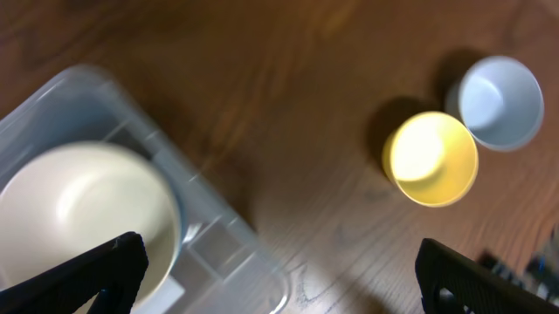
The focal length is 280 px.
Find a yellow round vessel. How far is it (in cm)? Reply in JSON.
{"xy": [430, 153], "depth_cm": 40.1}
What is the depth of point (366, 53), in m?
0.395
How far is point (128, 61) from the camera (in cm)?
36.5
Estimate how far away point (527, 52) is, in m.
0.422
